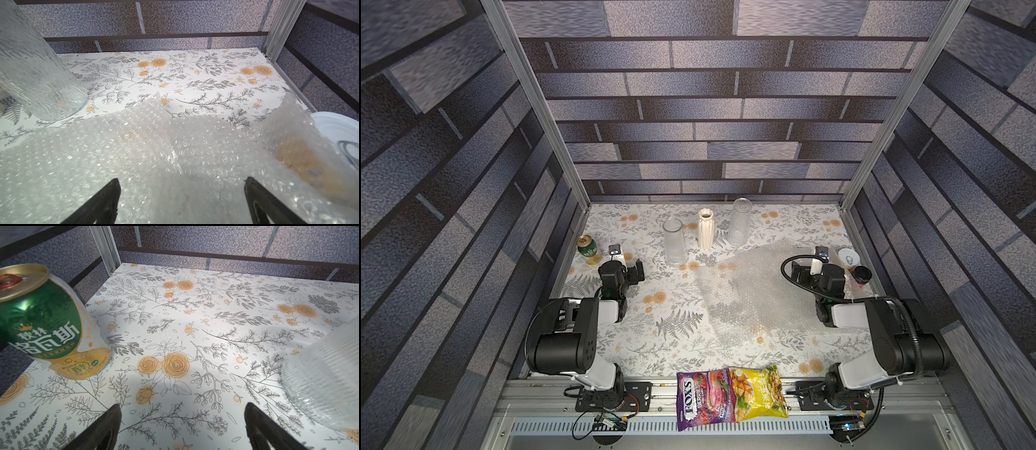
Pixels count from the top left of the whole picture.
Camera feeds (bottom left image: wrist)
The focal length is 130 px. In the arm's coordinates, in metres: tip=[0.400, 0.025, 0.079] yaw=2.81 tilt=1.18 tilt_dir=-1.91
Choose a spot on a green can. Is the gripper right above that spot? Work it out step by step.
Green can: pixel (48, 322)
Spot straight below the gripper: (180, 423)
Gap right in the picture ≈ -0.108 m
Gap up in the picture ≈ 0.052 m
Picture right, in the arm's axes = (cos(yaw), sin(yaw)) = (cos(2.81), sin(2.81)) = (-0.946, 0.326)
Picture up, in the arm's axes = (-sin(yaw), cos(yaw)) = (-0.326, -0.946)
Move = gap right * picture right + gap up * picture up = -0.108 * (-0.946, 0.326) + 0.052 * (-0.326, -0.946) = (0.085, -0.084) m
Target = tip + move = (0.400, 0.025) + (0.085, -0.084) = (0.485, -0.059) m
Distance to move = sqrt(0.085^2 + (-0.084)^2) = 0.120 m
Lined up (within 0.02 m)? 0.120 >= 0.02, so no
